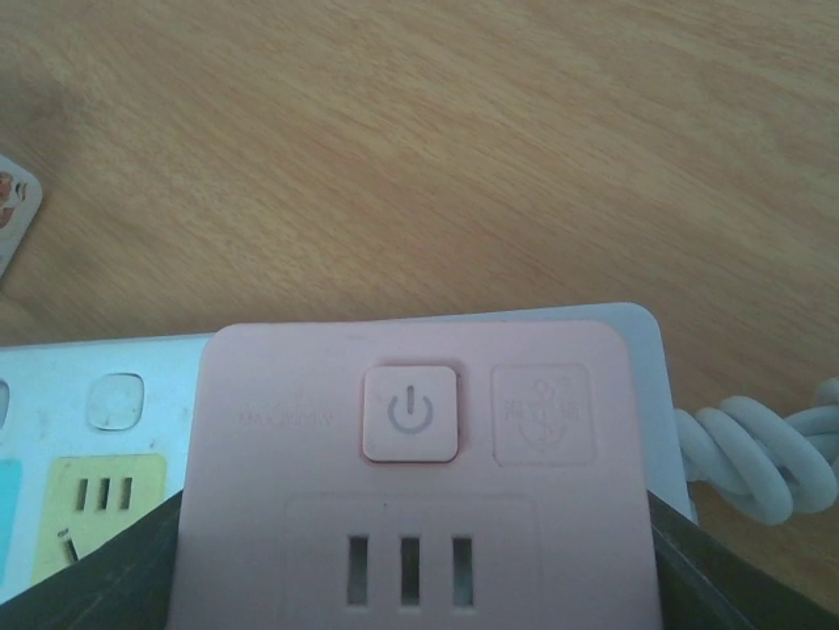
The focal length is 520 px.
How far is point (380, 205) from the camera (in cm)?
17.8
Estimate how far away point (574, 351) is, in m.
0.070
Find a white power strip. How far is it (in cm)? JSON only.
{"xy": [50, 425], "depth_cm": 13.9}
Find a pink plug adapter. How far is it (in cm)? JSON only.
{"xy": [391, 475], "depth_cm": 6.4}
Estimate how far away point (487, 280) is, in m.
0.165
